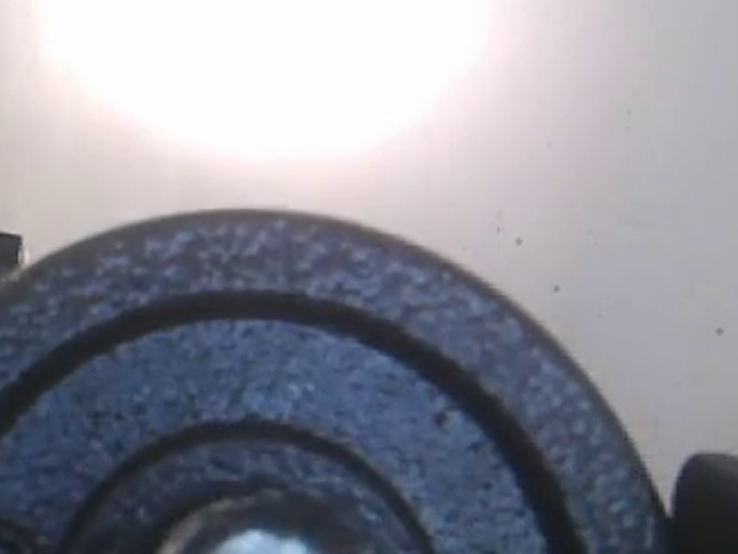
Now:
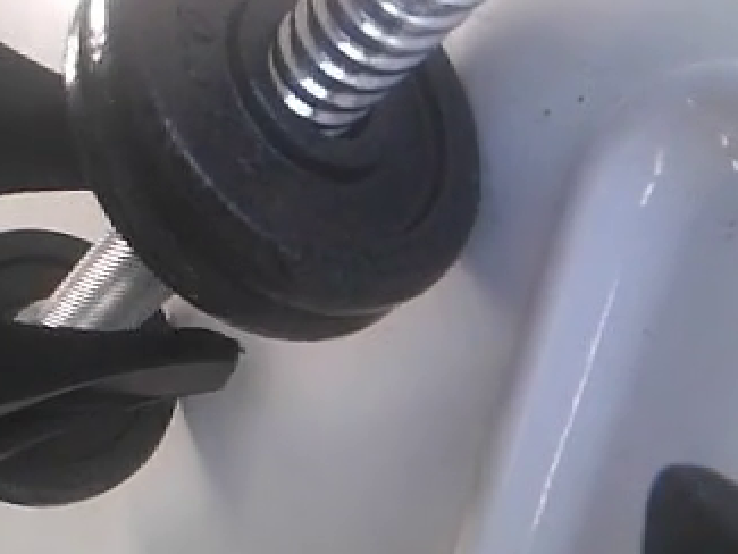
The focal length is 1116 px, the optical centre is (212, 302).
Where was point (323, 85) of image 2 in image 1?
moved
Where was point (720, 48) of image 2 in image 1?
out of view
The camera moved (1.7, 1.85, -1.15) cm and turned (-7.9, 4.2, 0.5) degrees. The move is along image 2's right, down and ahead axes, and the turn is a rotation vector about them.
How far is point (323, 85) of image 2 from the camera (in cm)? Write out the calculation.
Same point in image 1: it moved, so can't triangulate
Estimated depth ≈ 19.7 cm
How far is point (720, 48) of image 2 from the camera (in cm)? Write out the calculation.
Same point in image 1: out of view, so can't triangulate
Estimated depth ≈ 19.8 cm
